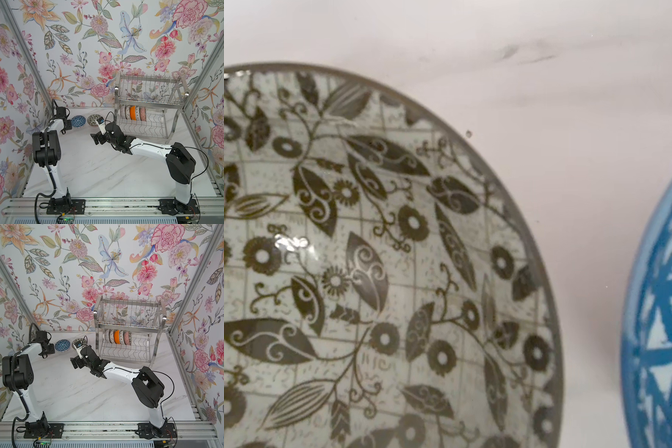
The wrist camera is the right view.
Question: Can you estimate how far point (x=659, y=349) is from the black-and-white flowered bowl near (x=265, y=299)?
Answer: roughly 10.8 centimetres

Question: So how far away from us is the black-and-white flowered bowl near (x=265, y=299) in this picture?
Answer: roughly 13.7 centimetres

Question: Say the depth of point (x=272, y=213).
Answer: roughly 13.1 centimetres

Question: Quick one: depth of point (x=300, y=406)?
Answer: roughly 13.5 centimetres

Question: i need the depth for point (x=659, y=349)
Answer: roughly 13.4 centimetres

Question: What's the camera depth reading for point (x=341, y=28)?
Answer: roughly 16.5 centimetres

